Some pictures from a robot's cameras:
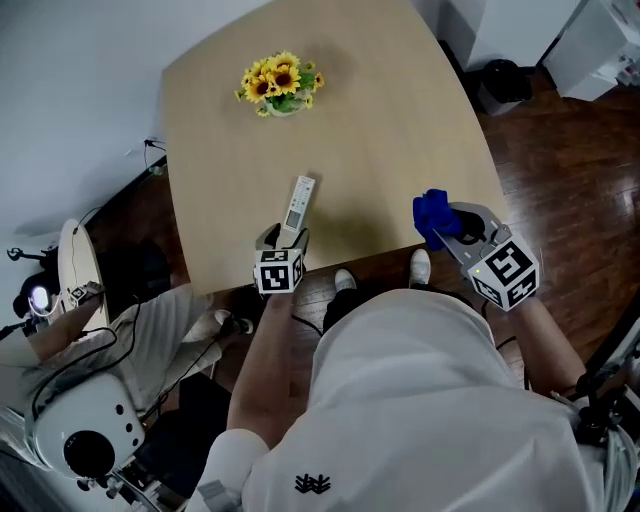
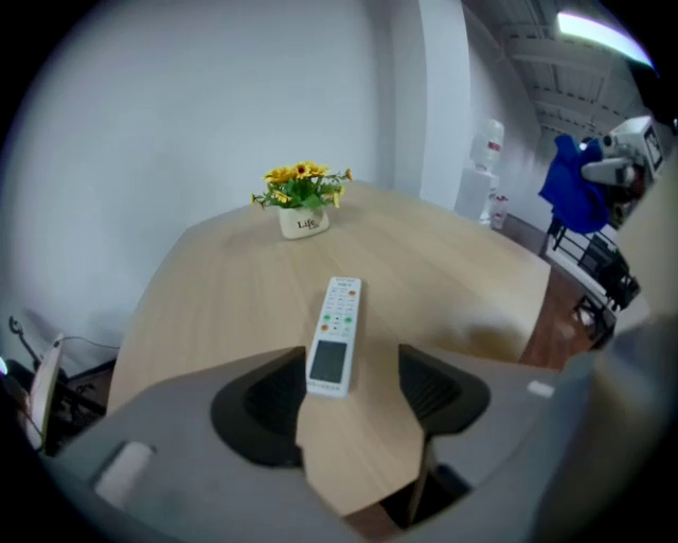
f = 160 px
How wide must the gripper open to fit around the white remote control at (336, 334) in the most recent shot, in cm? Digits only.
4.7

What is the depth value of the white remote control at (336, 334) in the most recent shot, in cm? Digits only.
17.5

